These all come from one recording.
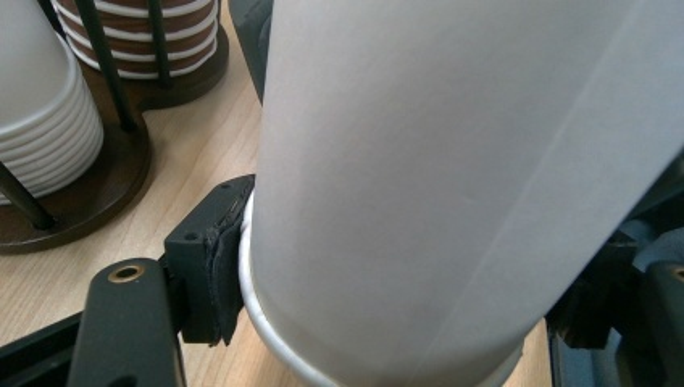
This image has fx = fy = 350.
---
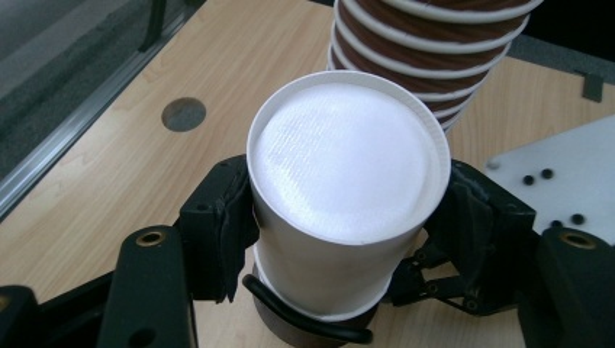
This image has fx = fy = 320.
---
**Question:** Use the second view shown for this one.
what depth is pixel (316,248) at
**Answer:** The camera is 8.0 centimetres from pixel (316,248).

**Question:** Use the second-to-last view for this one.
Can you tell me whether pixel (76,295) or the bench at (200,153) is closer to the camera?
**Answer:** I'd say pixel (76,295).

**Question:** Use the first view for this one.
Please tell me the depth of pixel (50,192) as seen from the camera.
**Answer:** The depth is 16.3 centimetres.

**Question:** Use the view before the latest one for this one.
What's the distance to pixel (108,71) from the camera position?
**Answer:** Its depth is about 15.9 centimetres.

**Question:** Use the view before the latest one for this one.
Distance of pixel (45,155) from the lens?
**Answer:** It's 14.7 centimetres away.

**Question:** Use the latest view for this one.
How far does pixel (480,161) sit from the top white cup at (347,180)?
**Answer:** 30.5 centimetres

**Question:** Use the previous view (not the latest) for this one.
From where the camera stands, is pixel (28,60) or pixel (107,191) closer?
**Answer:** Pixel (28,60) is nearer the lens.

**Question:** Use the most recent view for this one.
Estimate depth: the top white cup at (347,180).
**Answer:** I'd estimate 8.5 centimetres.

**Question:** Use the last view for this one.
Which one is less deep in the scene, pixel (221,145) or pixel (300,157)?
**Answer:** Pixel (300,157) is closer to the camera.

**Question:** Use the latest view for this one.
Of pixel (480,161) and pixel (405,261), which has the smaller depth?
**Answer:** That would be pixel (405,261).

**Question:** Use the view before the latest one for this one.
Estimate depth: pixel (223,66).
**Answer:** Pixel (223,66) sits about 24.1 centimetres away.

